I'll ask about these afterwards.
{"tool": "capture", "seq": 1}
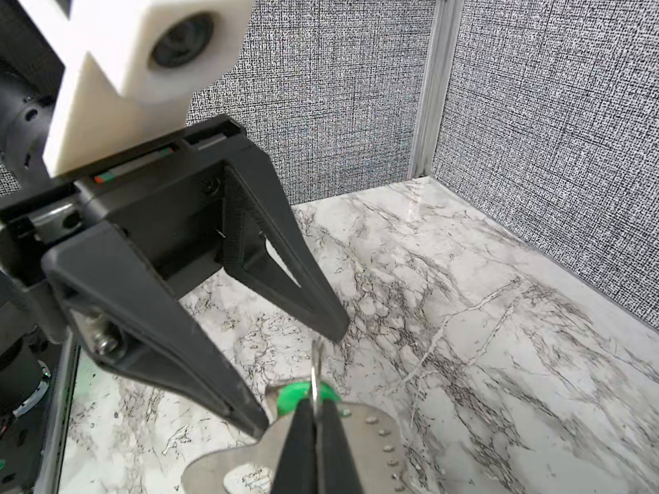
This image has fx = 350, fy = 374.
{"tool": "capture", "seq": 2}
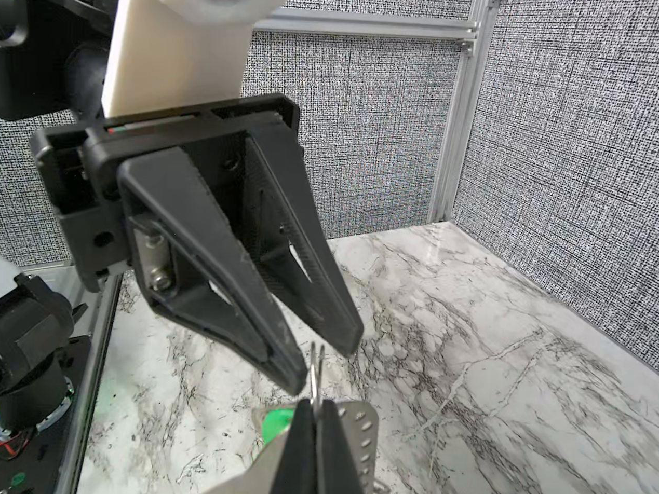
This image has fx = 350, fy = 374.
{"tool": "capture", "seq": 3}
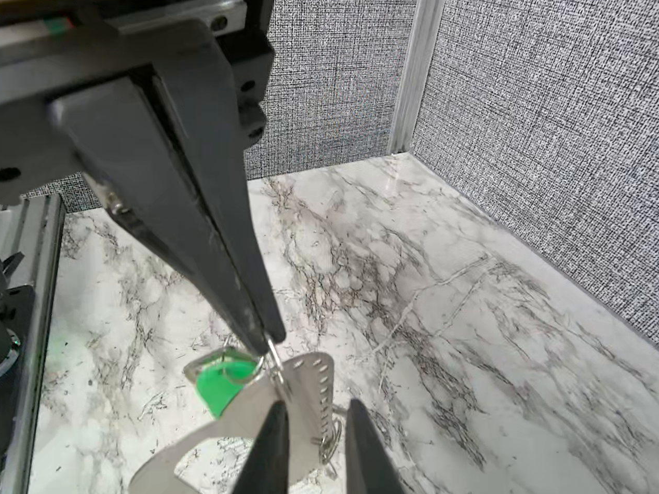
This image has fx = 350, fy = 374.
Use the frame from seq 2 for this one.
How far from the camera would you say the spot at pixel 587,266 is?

61 cm

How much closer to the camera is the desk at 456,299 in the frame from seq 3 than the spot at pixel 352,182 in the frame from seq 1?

33 cm

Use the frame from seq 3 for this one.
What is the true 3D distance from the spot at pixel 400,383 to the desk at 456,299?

16 cm

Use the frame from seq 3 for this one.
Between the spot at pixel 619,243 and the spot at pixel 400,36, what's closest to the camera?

the spot at pixel 619,243

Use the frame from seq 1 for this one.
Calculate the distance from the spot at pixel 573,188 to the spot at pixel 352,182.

44 cm

